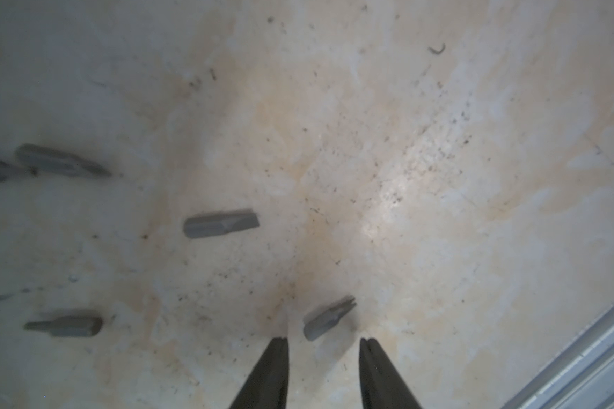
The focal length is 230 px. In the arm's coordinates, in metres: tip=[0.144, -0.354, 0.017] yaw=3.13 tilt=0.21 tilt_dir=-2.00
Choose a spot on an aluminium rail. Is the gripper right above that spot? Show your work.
Aluminium rail: at (590, 371)
Spot straight below the gripper: (314, 339)
Error right in the picture ≈ 0.139 m
Error up in the picture ≈ -0.031 m
Picture right, in the arm's axes = (cos(yaw), sin(yaw)) = (cos(3.13), sin(3.13)) = (-1.000, 0.012)
Picture up, in the arm's axes = (-sin(yaw), cos(yaw)) = (-0.012, -1.000)
Move = error right × picture right + error up × picture up = 0.139 × (-1.000, 0.012) + (-0.031) × (-0.012, -1.000) = (-0.139, 0.033) m
Target = tip + move = (0.144, -0.354) + (-0.139, 0.033) = (0.005, -0.321) m
Length of the move = √((-0.139)² + 0.033²) = 0.143 m
Lined up (within 0.02 m)? 0.143 ≥ 0.02, so no
